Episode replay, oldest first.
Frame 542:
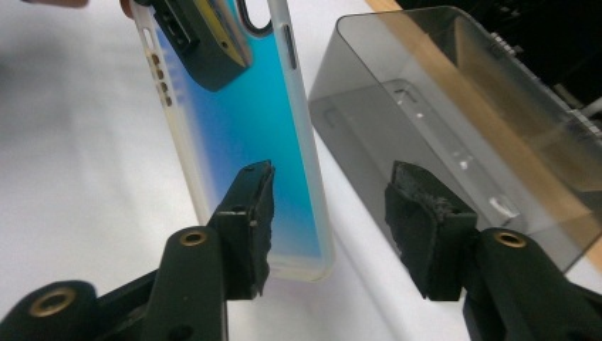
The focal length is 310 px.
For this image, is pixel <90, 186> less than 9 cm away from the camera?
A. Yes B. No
B
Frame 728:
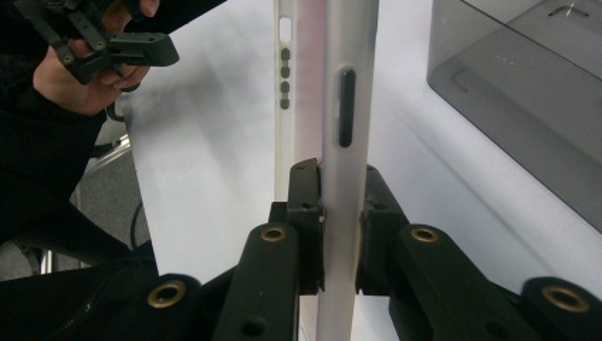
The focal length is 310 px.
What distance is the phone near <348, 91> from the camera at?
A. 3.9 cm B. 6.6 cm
B
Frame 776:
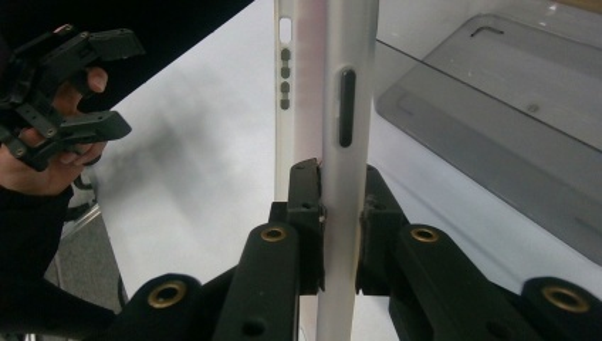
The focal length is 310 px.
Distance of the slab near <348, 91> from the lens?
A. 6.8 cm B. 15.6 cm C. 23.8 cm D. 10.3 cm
A
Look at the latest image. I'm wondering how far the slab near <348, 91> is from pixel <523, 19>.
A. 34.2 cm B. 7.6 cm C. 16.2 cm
A
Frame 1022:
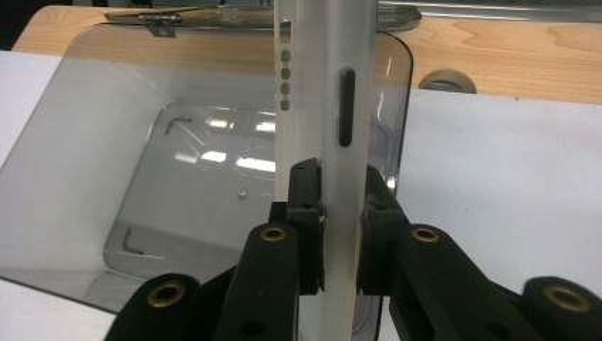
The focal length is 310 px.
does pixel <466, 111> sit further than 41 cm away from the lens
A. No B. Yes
A
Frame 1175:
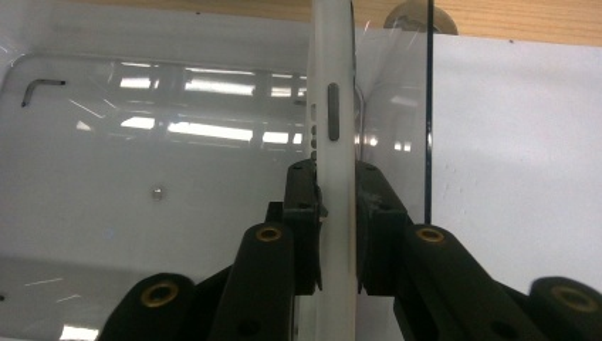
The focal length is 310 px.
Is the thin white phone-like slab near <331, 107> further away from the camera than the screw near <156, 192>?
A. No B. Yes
A
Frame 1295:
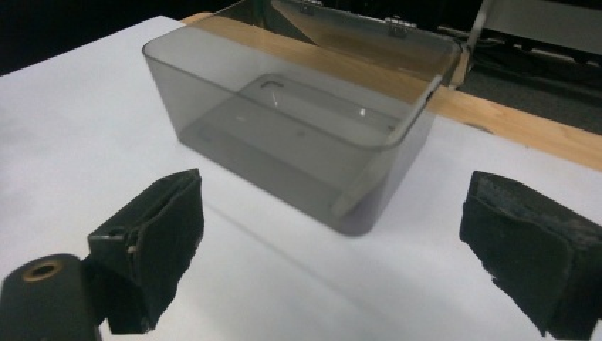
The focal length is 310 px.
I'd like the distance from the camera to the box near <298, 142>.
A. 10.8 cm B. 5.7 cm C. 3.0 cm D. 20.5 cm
D
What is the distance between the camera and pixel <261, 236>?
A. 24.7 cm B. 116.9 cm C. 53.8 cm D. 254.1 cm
A
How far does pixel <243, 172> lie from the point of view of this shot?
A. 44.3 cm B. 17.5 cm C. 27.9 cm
C
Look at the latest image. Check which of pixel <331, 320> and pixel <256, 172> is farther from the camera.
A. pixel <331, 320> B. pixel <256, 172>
B
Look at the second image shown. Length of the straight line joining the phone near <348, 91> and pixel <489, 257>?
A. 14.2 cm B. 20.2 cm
B
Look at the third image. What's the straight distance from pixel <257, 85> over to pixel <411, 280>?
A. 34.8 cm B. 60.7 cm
A
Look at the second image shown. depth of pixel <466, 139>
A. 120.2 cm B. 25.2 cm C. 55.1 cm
B
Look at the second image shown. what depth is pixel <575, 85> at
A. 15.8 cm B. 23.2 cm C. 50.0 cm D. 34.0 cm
A
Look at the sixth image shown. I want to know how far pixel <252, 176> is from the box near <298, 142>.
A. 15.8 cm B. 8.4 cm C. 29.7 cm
B
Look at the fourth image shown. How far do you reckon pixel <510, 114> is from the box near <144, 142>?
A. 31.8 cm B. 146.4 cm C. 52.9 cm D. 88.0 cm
A
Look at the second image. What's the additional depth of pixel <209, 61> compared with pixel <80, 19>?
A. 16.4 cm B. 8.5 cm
A
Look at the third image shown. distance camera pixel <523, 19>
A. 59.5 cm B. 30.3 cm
B
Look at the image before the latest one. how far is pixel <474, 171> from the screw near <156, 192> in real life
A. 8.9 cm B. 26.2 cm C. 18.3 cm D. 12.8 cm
C
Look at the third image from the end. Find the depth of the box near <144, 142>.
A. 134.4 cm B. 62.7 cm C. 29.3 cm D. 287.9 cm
C
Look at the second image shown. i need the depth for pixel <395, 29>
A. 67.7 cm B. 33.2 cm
B
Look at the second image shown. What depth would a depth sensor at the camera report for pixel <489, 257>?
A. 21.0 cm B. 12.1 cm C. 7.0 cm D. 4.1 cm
A
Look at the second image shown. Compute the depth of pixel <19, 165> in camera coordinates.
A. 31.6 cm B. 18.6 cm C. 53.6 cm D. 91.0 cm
A
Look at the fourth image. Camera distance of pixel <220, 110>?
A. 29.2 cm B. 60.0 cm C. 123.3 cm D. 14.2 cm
A
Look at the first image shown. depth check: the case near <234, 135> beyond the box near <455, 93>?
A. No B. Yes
A
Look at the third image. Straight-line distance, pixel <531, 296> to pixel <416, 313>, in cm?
2.1 cm
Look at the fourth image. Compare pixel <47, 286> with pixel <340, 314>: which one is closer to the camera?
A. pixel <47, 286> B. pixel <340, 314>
B
